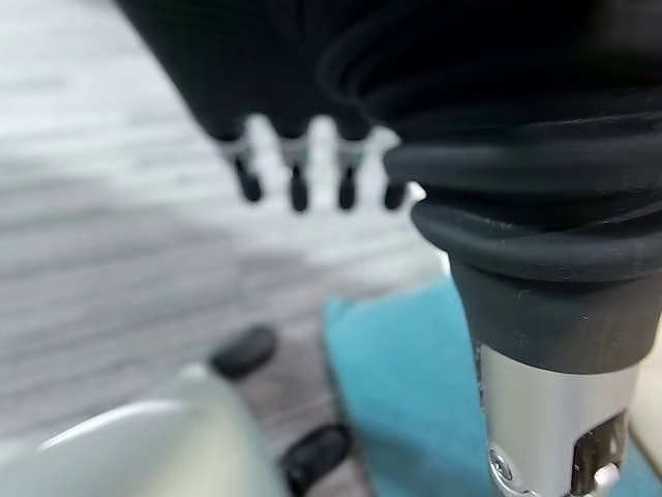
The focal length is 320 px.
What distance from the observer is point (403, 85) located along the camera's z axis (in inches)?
2.74

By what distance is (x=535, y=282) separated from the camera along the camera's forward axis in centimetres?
8.1

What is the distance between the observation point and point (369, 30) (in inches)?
2.55

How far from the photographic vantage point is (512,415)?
106mm

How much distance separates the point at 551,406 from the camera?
9.9 centimetres

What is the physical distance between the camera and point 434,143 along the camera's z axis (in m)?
0.074

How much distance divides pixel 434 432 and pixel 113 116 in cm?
83.5

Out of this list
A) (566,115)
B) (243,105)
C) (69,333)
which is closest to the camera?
(566,115)

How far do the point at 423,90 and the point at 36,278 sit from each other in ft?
2.241

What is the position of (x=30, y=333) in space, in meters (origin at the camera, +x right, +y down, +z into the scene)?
(-0.471, 0.102, 0.494)

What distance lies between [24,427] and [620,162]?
2.226 ft

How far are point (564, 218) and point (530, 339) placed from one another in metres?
0.037

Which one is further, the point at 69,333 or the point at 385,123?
the point at 69,333

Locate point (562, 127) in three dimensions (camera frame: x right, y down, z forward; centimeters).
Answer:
(4.1, -2.6, 6.0)

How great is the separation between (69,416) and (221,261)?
1.032 ft

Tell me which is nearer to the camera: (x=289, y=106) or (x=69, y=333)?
(x=289, y=106)

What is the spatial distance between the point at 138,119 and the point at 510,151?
0.801m

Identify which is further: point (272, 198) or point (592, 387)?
point (272, 198)

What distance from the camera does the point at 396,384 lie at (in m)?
0.518

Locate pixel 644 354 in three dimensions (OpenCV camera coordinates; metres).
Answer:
(0.101, 0.029, 0.106)

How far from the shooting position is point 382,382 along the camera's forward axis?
1.714ft

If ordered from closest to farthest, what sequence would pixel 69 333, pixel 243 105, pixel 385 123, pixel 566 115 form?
pixel 566 115 < pixel 385 123 < pixel 243 105 < pixel 69 333

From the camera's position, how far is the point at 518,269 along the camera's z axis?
72 mm
